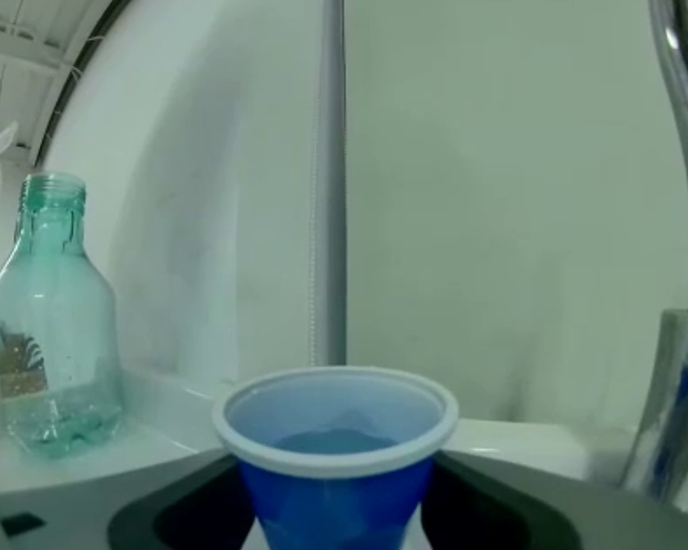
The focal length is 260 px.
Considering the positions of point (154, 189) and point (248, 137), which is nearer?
point (248, 137)

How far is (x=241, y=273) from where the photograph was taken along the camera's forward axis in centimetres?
20.1

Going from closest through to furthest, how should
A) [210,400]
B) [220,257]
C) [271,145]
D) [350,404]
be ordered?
1. [350,404]
2. [210,400]
3. [220,257]
4. [271,145]

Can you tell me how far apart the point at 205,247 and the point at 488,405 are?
12.38 inches

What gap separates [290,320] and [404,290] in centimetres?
12.5

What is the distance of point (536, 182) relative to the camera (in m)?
0.238

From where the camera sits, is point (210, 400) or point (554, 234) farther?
point (554, 234)

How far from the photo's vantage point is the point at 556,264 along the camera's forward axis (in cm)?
22.3

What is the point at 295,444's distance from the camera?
86 mm

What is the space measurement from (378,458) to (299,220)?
0.242 meters

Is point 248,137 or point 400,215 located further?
point 400,215

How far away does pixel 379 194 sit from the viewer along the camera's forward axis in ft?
1.001

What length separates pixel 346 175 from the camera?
32.3 centimetres

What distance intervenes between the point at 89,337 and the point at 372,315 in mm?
277

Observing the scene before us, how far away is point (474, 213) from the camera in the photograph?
26.2 cm

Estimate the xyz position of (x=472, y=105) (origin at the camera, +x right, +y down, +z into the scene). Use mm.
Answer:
(148, -199, 272)

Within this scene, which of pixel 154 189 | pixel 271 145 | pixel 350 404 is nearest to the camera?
pixel 350 404

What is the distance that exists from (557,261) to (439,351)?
0.151m

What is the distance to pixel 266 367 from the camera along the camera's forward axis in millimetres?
212

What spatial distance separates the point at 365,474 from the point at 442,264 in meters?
0.246

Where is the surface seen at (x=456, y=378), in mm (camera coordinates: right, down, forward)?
(118, 103, 247)

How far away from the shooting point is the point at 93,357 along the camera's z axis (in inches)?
6.19

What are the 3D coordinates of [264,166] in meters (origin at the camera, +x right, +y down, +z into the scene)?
(-0.070, -0.099, 0.228)
